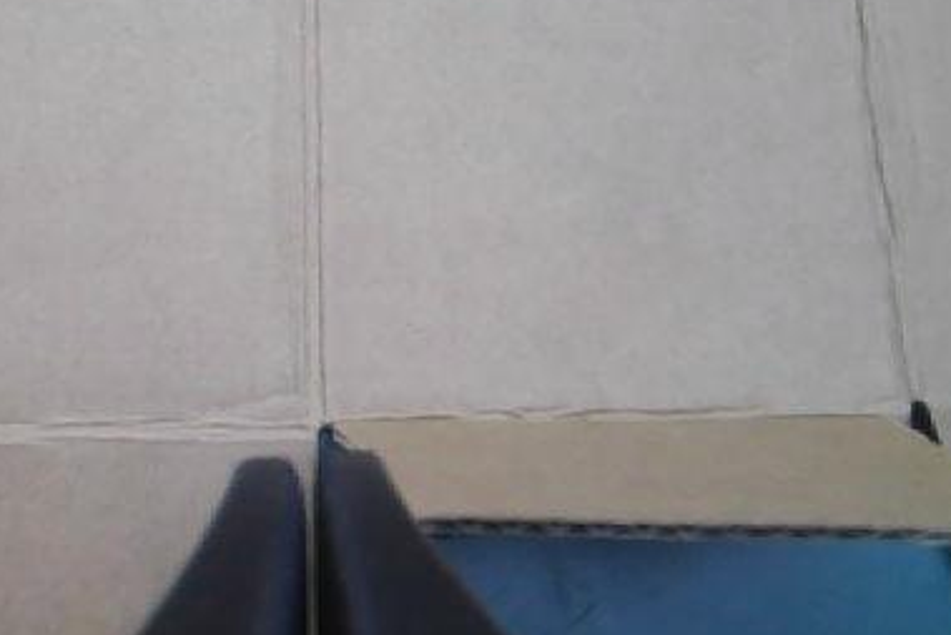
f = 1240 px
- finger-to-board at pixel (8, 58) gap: 14.9 centimetres
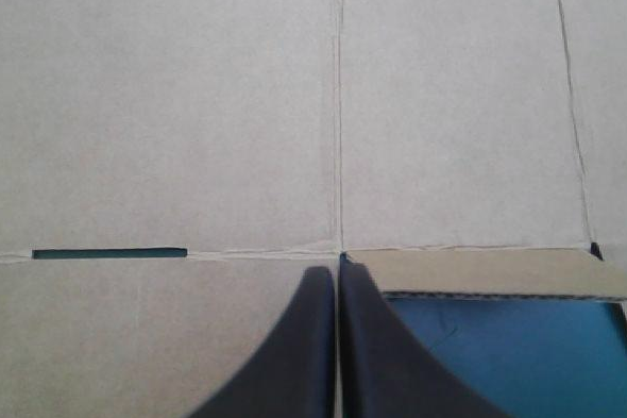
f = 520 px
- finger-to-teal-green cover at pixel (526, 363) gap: 12.2 centimetres
